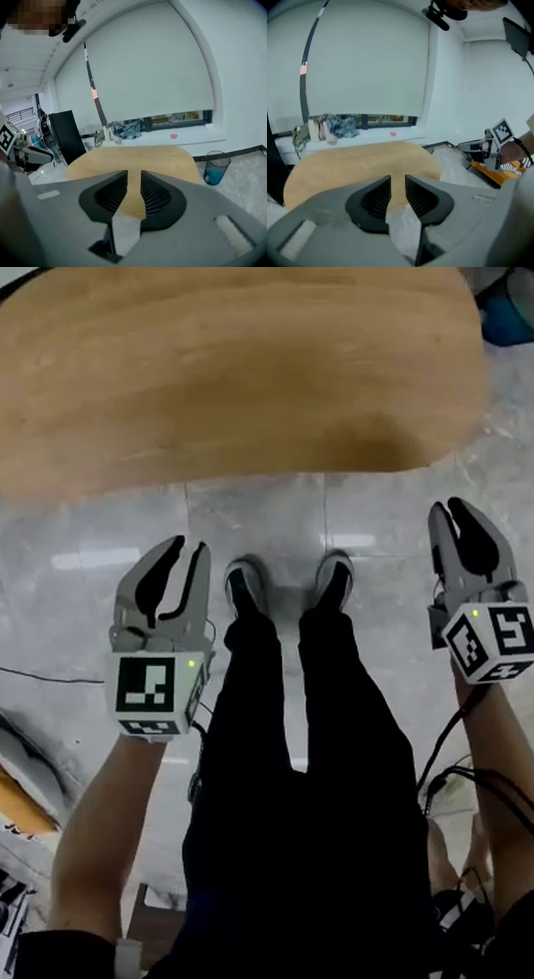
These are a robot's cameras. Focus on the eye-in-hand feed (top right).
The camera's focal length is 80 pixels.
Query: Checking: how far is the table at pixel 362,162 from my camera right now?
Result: Approximately 43.0 cm.
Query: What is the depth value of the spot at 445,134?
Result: Approximately 167.6 cm.
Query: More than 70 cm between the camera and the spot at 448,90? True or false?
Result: True.
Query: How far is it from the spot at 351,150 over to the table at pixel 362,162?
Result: Approximately 17.0 cm.
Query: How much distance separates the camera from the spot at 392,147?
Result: Approximately 64.0 cm.
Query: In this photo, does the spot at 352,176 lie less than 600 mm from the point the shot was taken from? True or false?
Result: True.
